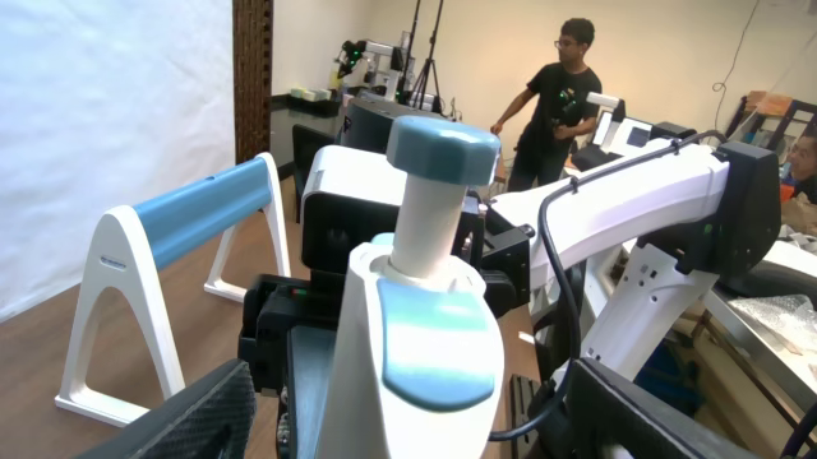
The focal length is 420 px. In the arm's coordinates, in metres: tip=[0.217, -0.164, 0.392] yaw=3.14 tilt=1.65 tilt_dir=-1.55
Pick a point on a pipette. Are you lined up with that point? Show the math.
Pipette: at (421, 318)
Spot straight below the gripper: (401, 384)
Error right in the image ≈ -0.002 m
Error up in the image ≈ -0.014 m (measured parallel to the ground, though from here the point appears above the landing spot)
Image right, in the arm's axes = (cos(yaw), sin(yaw)) = (cos(3.14), sin(3.14)) = (-1.000, 0.002)
Image up, in the arm's axes = (-sin(yaw), cos(yaw)) = (-0.002, -1.000)
Move = error right * image right + error up * image up = -0.002 * (-1.000, 0.002) + (-0.014) * (-0.002, -1.000) = (0.002, 0.014) m
Goal = tip + move = (0.217, -0.164) + (0.002, 0.014) = (0.219, -0.150) m
Length of the move = sqrt(0.002^2 + 0.014^2) = 0.014 m
Lined up (within 0.02 m)? 0.014 < 0.02, so yes
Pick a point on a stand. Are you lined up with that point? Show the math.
Stand: at (179, 242)
Spot straight below the gripper: (401, 384)
Error right in the image ≈ -0.233 m
Error up in the image ≈ 0.328 m
Image right, in the arm's axes = (cos(yaw), sin(yaw)) = (cos(3.14), sin(3.14)) = (-1.000, 0.002)
Image up, in the arm's axes = (-sin(yaw), cos(yaw)) = (-0.002, -1.000)
Move = error right * image right + error up * image up = -0.233 * (-1.000, 0.002) + 0.328 * (-0.002, -1.000) = (0.232, -0.328) m
Goal = tip + move = (0.217, -0.164) + (0.232, -0.328) = (0.449, -0.492) m
Length of the move = sqrt(0.232^2 + (-0.328)^2) = 0.402 m
Lined up (within 0.02 m)? 0.402 >= 0.02, so no
